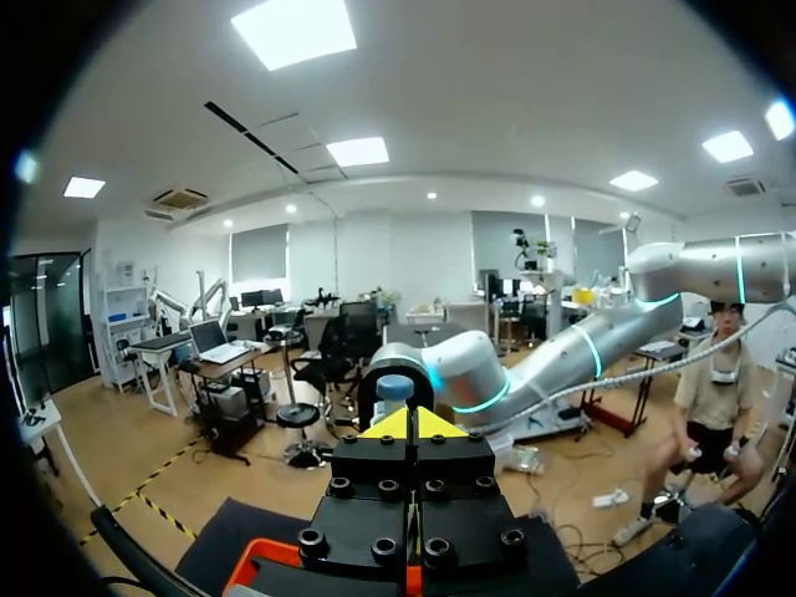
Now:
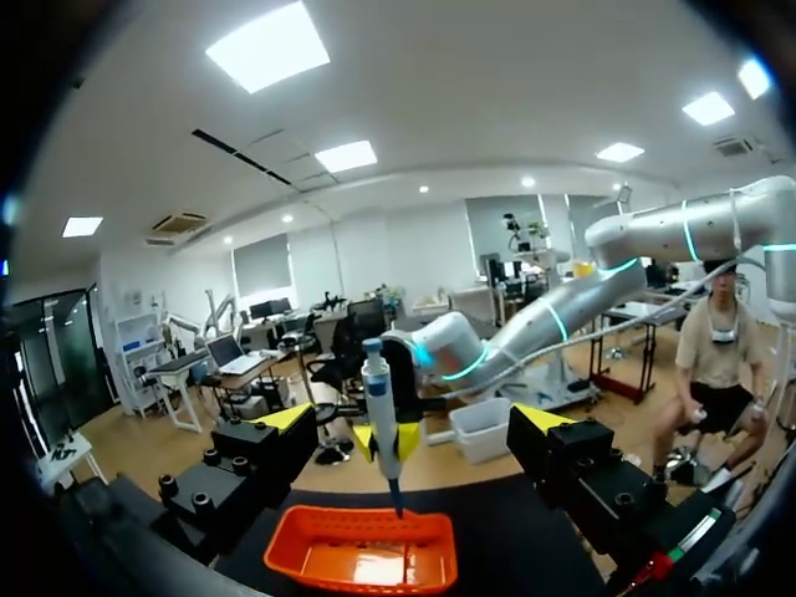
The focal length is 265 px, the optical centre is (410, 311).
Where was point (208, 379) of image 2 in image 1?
[187, 364]
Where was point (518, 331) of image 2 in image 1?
[548, 362]
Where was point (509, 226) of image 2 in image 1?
[518, 242]
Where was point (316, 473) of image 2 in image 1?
[289, 478]
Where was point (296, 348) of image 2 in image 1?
[282, 343]
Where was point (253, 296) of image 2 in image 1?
[245, 283]
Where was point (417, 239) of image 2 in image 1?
[418, 245]
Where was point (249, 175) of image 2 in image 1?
[256, 159]
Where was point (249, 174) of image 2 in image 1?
[257, 157]
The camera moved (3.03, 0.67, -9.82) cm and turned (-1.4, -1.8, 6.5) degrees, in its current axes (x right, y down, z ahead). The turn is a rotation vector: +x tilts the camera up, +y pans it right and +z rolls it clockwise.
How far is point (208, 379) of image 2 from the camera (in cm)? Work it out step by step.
Same point in image 1: (187, 364)
Lens distortion: too large to triangulate
Depth ≈ 142.9 cm
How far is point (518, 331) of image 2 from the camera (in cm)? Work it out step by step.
Same point in image 1: (548, 362)
Lens distortion: too large to triangulate
Depth ≈ 45.8 cm
